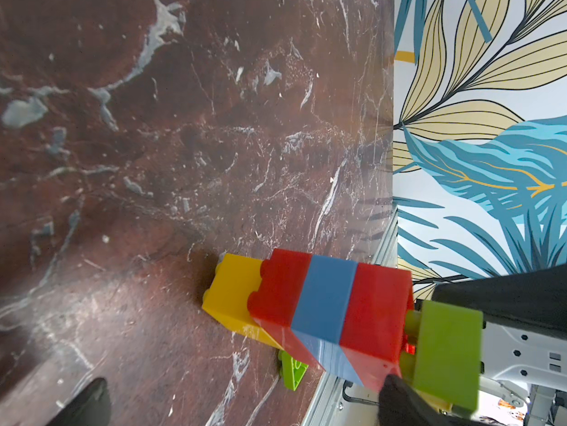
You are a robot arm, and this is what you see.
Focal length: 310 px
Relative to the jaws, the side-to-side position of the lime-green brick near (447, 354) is 0.07 m right.
